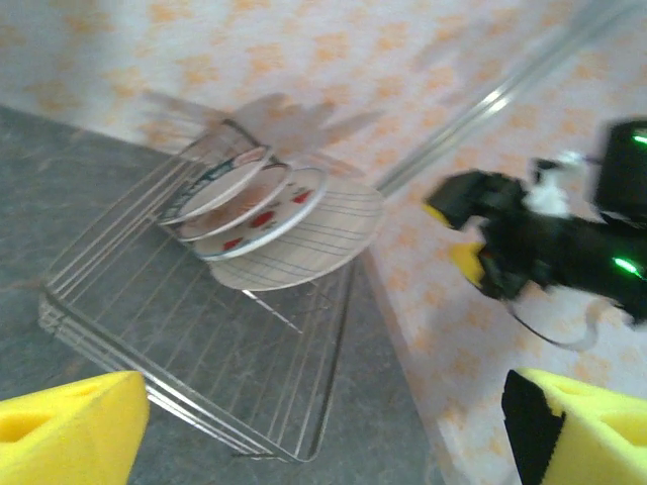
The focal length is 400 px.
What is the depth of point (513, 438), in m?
0.089
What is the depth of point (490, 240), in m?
0.339
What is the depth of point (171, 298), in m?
0.515
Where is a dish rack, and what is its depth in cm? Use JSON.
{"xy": [237, 363], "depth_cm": 52.8}
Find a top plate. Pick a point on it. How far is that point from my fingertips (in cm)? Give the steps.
Where the fingertips would meet: at (323, 390), depth ≈ 9.4 cm
Top plate: at (214, 181), depth ≈ 59.1 cm
Forward = object depth - fingertip depth = 59.1 - 9.4 = 49.7 cm
Right of the fingertips ≈ -15.5 cm
Down from the fingertips ≈ -12.7 cm
Straight-line distance = √(forward² + right² + down²) = √(49.7² + (-15.5)² + (-12.7)²) = 53.6 cm
